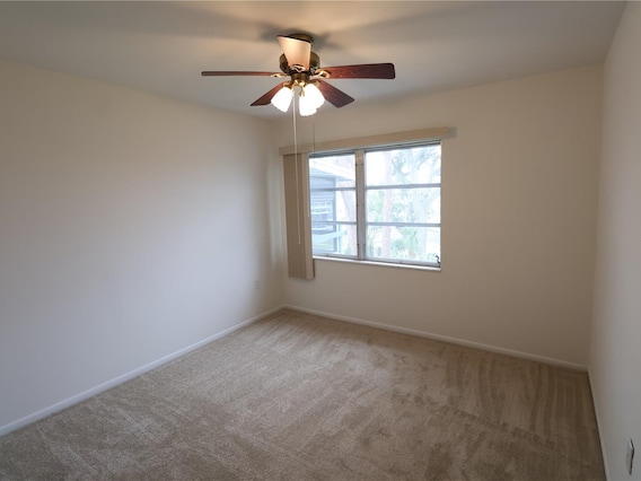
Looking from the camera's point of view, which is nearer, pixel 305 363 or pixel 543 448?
pixel 543 448

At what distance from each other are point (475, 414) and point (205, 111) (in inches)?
136

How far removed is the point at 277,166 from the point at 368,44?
2.38m

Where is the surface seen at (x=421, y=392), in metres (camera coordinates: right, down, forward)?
(0.76, 1.14, 2.53)

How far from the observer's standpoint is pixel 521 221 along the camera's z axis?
9.33 ft

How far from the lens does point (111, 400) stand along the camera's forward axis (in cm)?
259

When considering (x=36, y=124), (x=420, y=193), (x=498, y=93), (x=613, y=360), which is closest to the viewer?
(x=613, y=360)

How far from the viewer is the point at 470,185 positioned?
305 cm

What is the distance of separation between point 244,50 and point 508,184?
2.32 metres

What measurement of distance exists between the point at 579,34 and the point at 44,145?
3.48 m

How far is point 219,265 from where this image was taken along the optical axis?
3.64 m

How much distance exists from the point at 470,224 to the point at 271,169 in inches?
93.9

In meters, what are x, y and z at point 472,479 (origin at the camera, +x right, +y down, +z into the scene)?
(0.79, 1.25, 1.76)

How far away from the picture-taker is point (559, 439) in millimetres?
2003

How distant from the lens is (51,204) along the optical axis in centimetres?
240

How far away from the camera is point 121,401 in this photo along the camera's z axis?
8.44ft

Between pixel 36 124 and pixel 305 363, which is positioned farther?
pixel 305 363

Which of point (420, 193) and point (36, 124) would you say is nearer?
point (36, 124)

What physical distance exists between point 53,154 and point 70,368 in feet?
5.17

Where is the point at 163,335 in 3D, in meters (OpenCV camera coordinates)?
(-1.46, 0.88, 3.15)

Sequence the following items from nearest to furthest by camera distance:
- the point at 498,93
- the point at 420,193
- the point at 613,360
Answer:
the point at 613,360
the point at 498,93
the point at 420,193

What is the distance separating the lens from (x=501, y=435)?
6.74ft

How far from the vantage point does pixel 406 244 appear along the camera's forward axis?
3.58 metres
